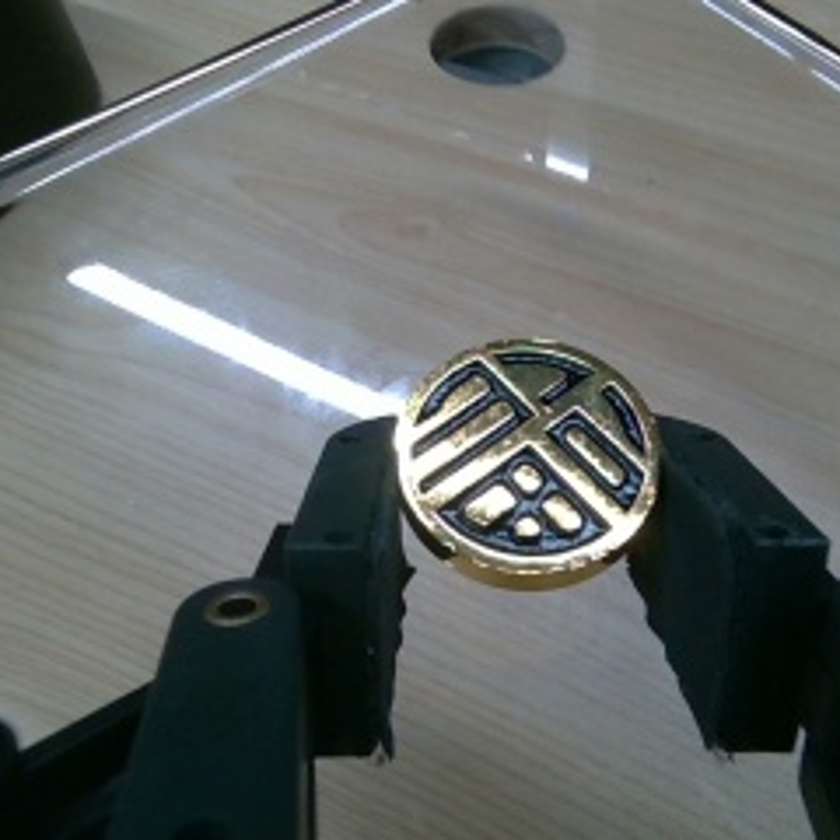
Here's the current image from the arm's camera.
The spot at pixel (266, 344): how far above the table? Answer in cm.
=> 0.0 cm
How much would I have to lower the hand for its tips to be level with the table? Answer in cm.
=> 7.0 cm
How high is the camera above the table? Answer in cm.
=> 17.0 cm
